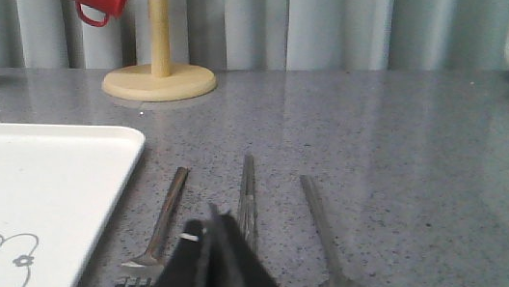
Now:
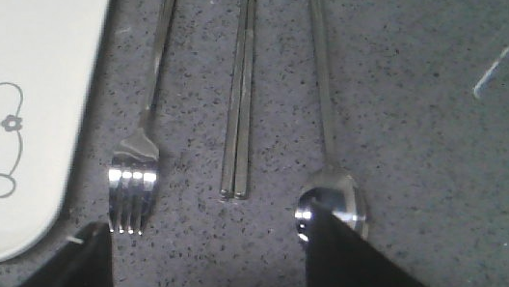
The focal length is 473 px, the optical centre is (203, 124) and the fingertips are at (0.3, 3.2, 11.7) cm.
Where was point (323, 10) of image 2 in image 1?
[314, 185]
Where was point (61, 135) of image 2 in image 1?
[69, 268]
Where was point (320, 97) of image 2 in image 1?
[322, 239]
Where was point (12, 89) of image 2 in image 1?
[29, 237]
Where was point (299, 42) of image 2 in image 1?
[296, 205]
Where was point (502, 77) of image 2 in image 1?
[492, 226]
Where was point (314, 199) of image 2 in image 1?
out of view
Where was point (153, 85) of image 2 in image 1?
[161, 232]
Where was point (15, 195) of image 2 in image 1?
out of view
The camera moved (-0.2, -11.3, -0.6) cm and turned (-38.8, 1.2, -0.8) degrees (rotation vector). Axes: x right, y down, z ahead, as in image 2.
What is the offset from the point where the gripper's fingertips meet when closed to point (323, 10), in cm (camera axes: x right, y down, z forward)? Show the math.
Same point in image 1: (314, 185)
Lens distortion: small
With the camera's turn undone = (314, 185) rotated by (38.8, -1.2, 0.8) degrees = (322, -163)
Disparity in y = -163 - 10 = -173 px
Pixels from centre = -163 - 124 = -287 px
Depth = (focal length * move down - pixels from centre * move ahead) / disparity = (473 * (-11.3) - (-287) * (-0.6)) / (-173) = (-5344.9 - 172.2) / (-173) = -5517.1 / (-173) = 31.9 cm
Right of the camera = (x - centre x) * depth / focal length = (323 - 203) * 31.9 / 473 = 8.1 cm
Down from the camera = (y - centre y) * depth / focal length = (10 - 124) * 31.9 / 473 = -7.7 cm
Offset = (right, down, depth) - fingertips = (8.1, -7.7, 31.9) - (0.3, 3.2, 11.7) = (7.8, -10.9, 20.2) cm
Between the fingers? no
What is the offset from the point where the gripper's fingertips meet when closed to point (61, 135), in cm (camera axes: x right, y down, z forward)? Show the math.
Same point in image 1: (69, 268)
Lens distortion: small
With the camera's turn undone = (69, 268) rotated by (38.8, -1.2, 0.8) degrees = (54, -68)
Disparity in y = -68 - 135 = -203 px
Pixels from centre = -68 - 124 = -192 px
Depth = (focal length * move down - pixels from centre * move ahead) / disparity = (473 * (-11.3) - (-192) * (-0.6)) / (-203) = (-5344.9 - 115.2) / (-203) = -5460.1 / (-203) = 26.9 cm
Right of the camera = (x - centre x) * depth / focal length = (61 - 203) * 26.9 / 473 = -8.1 cm
Down from the camera = (y - centre y) * depth / focal length = (135 - 124) * 26.9 / 473 = 0.6 cm
Offset = (right, down, depth) - fingertips = (-8.1, 0.6, 26.9) - (0.3, 3.2, 11.7) = (-8.4, -2.6, 15.2) cm
Between the fingers? no
